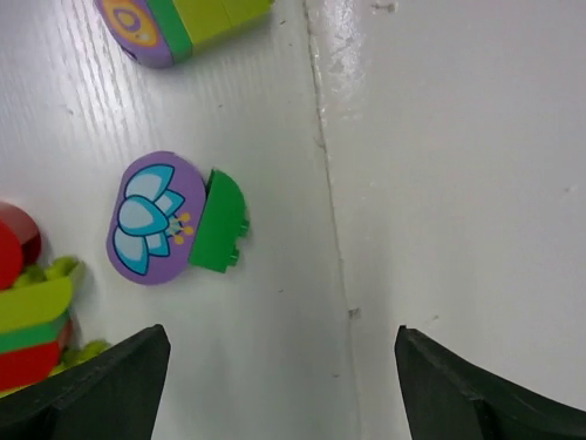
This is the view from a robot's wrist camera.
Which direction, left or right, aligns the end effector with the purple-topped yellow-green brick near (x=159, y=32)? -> left
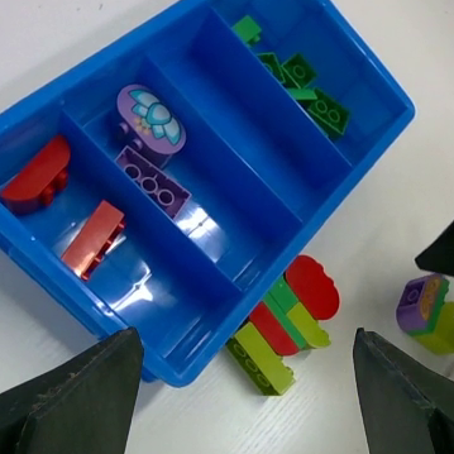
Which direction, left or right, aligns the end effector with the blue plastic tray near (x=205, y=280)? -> left
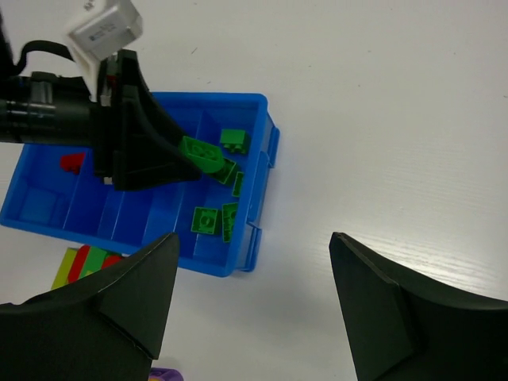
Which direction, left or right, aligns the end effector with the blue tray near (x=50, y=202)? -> left
